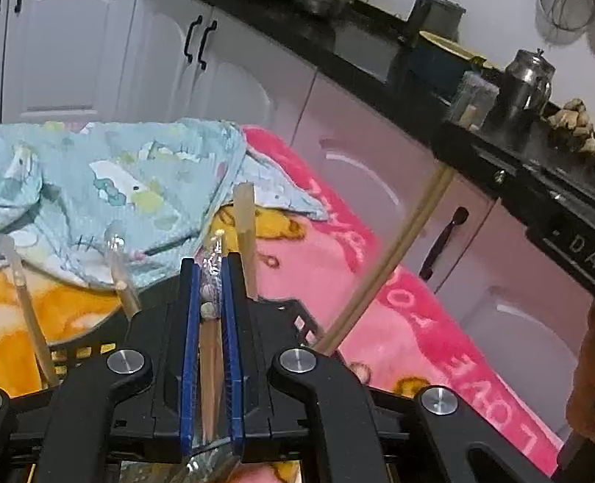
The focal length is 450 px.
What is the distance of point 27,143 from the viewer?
1.528 feet

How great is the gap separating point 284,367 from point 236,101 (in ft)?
3.068

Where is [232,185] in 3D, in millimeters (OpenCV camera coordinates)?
(-86, -74, 592)

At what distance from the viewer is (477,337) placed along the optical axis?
2.040 feet

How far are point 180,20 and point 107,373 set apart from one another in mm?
1184

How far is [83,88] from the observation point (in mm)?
1305

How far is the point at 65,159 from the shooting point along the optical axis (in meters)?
0.455

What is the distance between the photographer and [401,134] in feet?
2.171

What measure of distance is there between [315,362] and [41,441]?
0.168 feet

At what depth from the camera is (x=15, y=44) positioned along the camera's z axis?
1.056 metres

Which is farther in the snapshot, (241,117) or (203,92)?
(203,92)

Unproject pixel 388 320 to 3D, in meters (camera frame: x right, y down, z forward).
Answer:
(0.105, 0.091, 0.504)

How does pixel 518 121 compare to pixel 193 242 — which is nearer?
pixel 193 242

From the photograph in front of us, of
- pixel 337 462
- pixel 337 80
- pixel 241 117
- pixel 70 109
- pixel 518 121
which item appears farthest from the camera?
pixel 70 109

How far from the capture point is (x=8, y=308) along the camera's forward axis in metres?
0.333

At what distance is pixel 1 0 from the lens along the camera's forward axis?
93.2 centimetres

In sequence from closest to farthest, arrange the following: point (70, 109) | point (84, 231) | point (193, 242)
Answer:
point (84, 231) → point (193, 242) → point (70, 109)

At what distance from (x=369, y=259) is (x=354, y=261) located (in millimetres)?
29

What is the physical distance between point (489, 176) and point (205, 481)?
0.264 m

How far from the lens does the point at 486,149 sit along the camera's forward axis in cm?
18.5

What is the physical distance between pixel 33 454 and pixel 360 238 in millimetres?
574

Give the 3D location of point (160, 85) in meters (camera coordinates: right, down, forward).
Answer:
(-0.384, -0.443, 1.194)

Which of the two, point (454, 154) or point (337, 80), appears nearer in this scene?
point (454, 154)
